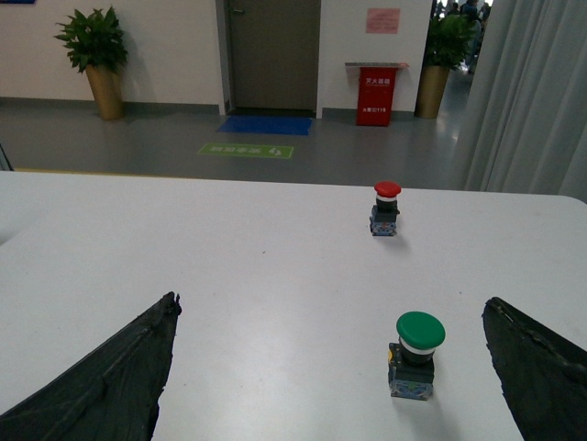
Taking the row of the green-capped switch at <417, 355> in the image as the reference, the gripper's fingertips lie above it.
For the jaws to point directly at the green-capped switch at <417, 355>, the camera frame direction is down.
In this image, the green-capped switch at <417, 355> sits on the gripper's right.
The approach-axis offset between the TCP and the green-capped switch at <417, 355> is 12 cm.
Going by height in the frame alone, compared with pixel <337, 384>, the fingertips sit higher.
